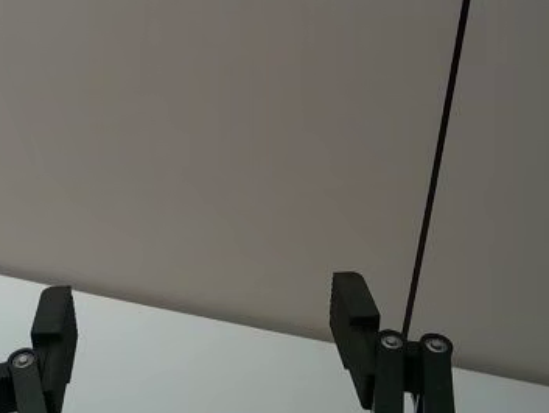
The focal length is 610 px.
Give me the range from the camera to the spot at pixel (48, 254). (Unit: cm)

51.3

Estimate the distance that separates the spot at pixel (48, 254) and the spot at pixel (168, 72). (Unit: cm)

19.5

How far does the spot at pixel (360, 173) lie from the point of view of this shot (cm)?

45.6

